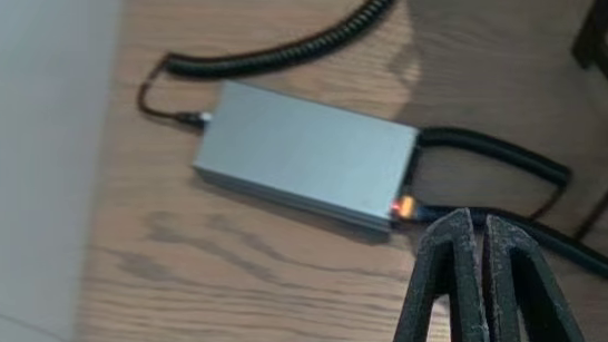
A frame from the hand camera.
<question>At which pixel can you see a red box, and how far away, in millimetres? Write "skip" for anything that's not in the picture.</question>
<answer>skip</answer>
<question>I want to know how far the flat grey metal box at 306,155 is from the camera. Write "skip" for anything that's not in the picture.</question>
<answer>Roughly 737 mm.</answer>
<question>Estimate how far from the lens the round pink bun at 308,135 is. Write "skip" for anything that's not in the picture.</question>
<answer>skip</answer>
